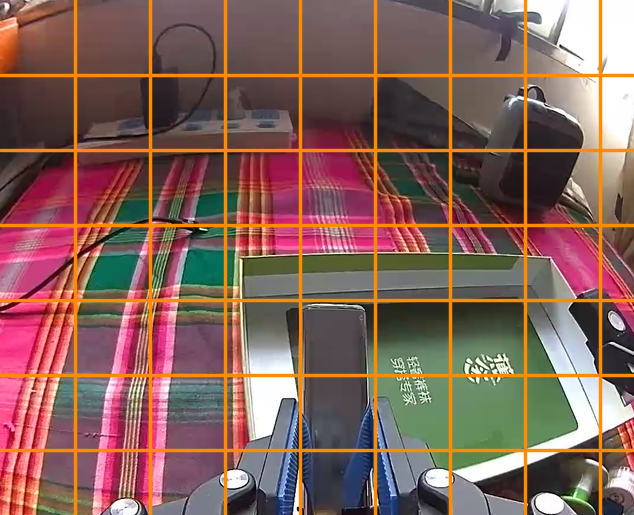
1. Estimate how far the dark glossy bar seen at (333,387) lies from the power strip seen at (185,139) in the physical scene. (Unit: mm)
353 mm
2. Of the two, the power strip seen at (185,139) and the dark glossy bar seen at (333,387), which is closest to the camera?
The dark glossy bar
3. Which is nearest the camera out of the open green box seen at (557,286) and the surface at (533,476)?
The surface at (533,476)
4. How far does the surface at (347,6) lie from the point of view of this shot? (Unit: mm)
397 mm
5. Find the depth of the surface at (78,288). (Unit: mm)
224 mm
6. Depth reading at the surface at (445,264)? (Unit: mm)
243 mm
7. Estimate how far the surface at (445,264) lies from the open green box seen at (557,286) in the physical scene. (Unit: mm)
103 mm
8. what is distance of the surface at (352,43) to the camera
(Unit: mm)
432 mm
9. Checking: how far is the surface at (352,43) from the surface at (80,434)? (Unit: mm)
506 mm
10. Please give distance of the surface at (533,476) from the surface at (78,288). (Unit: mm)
328 mm
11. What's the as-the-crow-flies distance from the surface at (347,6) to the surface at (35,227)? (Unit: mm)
439 mm
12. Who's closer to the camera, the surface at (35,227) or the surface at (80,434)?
The surface at (80,434)
